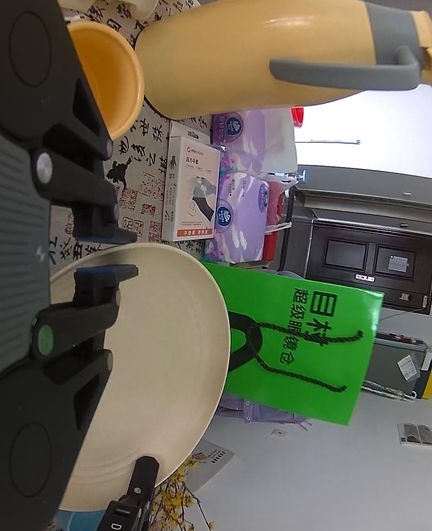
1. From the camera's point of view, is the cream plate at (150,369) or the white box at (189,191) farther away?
the white box
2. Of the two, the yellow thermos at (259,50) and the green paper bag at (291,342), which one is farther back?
the green paper bag
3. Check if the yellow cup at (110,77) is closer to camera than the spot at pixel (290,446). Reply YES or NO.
YES
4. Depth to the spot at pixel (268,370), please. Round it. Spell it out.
thirty-five centimetres
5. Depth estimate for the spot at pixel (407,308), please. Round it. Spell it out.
three hundred seventy-six centimetres
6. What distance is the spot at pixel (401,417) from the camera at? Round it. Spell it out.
one hundred eighty-five centimetres
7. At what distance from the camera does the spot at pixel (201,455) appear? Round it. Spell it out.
one hundred twenty-eight centimetres
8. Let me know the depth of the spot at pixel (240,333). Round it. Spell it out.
thirty-seven centimetres
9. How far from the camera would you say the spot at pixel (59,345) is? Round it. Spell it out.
six centimetres
